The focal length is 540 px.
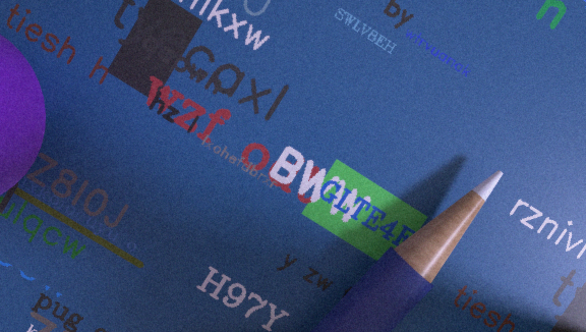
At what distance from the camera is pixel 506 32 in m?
0.176

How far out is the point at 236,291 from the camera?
18.2cm

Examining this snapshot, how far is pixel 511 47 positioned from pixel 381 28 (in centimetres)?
4.3

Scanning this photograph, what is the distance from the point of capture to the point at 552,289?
186 mm

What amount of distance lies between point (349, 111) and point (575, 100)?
7.4 centimetres

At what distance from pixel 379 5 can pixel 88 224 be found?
119 millimetres

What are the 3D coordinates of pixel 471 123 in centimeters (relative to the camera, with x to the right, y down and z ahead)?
(5.8, -1.4, 17.9)

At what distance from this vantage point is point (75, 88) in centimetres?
17.2

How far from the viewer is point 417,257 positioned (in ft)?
0.548

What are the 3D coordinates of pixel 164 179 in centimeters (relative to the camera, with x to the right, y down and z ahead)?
(-4.2, 0.5, 17.6)

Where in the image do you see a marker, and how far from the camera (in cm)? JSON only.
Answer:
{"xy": [371, 309], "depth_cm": 16.6}

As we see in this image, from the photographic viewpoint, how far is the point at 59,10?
0.554 feet

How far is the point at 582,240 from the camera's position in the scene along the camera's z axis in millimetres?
185

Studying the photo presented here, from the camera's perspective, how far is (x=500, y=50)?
176mm
